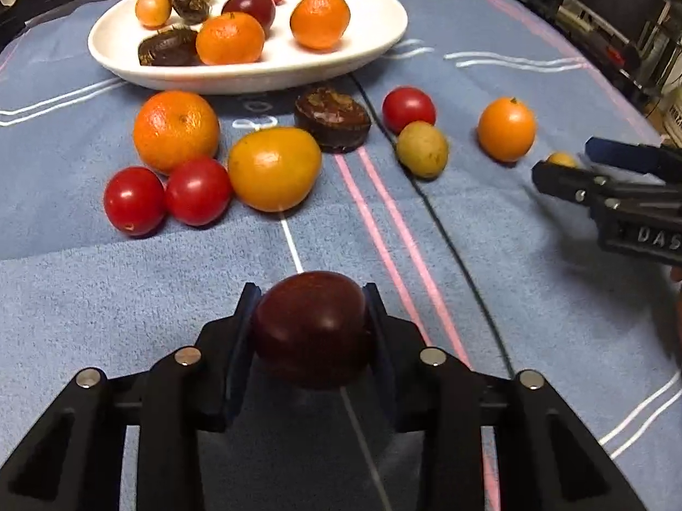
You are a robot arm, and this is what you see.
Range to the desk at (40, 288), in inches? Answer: Depth: 4.7 in.
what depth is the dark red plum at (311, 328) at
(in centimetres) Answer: 8.7 cm from the camera.
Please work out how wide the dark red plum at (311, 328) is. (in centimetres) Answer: I'd put it at 3.5 cm.
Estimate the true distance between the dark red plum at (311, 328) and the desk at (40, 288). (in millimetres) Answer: I'd say 132 mm.
